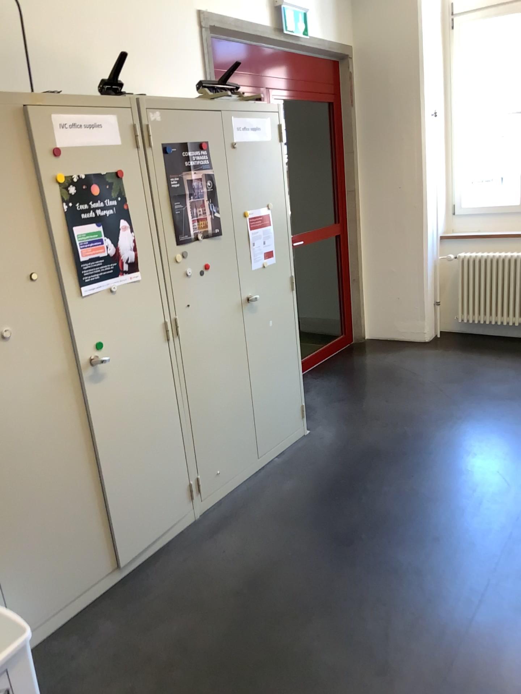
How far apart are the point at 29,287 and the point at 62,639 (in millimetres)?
1277

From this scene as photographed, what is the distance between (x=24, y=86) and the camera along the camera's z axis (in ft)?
7.82

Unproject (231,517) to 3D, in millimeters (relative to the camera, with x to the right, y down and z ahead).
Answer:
(-136, 850, 2734)

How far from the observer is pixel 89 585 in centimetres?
230

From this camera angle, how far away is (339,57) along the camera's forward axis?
447 cm

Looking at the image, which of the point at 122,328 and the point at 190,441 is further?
the point at 190,441

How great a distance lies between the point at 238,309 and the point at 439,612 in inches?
64.4

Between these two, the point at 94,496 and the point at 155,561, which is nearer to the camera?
the point at 94,496

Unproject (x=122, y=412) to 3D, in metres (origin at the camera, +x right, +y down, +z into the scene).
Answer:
(-0.56, 0.30, 2.36)

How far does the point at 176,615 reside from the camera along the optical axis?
84.8 inches

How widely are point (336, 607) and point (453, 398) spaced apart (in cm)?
209

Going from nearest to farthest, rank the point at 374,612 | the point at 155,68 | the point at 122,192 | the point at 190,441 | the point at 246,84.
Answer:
1. the point at 374,612
2. the point at 122,192
3. the point at 190,441
4. the point at 155,68
5. the point at 246,84

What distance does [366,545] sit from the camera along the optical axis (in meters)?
2.44

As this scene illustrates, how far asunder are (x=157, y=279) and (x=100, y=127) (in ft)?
2.09

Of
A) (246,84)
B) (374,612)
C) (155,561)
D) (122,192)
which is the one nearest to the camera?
(374,612)

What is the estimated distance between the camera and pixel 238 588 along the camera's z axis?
2258 mm

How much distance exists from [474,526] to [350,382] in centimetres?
190

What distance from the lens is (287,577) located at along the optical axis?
2291mm

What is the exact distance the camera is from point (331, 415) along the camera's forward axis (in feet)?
12.4

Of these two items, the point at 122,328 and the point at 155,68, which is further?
the point at 155,68

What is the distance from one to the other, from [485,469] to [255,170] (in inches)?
76.0

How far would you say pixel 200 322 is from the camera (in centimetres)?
272

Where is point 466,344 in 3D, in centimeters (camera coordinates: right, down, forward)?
(177, 4, 489)
